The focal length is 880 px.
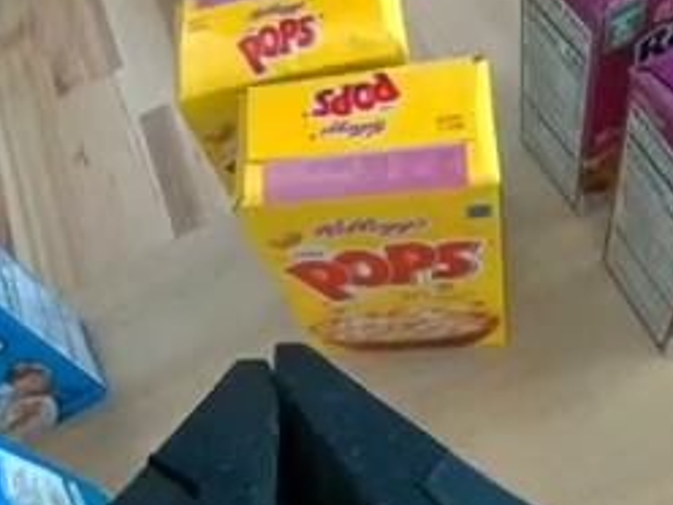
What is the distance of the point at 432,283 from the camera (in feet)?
0.97

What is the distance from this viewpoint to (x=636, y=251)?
309mm

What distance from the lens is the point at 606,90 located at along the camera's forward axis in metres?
0.29

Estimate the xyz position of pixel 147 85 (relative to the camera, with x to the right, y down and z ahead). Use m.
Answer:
(-0.109, -0.096, 0.495)

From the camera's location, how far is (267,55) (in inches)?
10.73

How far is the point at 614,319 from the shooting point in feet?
1.12

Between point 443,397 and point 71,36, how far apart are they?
33.3 centimetres

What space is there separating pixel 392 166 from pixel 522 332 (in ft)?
0.42

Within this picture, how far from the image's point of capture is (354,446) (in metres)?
0.08

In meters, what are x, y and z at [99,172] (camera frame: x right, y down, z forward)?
(-0.132, -0.044, 0.473)

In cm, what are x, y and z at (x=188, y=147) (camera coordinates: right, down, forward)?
(-8.1, -5.7, 46.9)

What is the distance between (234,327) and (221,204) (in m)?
0.10

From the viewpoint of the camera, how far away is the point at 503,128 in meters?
0.39

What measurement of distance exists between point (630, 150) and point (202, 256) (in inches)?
7.36

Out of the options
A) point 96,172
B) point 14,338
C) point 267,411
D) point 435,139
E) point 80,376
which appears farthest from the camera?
point 96,172

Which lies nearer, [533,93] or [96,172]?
[533,93]

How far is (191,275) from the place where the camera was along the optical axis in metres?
0.38

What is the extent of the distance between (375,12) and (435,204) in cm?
6.5

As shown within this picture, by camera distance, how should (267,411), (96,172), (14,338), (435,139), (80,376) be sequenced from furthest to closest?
(96,172), (80,376), (14,338), (435,139), (267,411)

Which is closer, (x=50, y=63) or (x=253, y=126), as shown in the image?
(x=253, y=126)

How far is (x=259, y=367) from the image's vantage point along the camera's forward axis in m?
0.10

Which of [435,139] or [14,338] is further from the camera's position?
[14,338]

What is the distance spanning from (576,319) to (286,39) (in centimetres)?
15.4
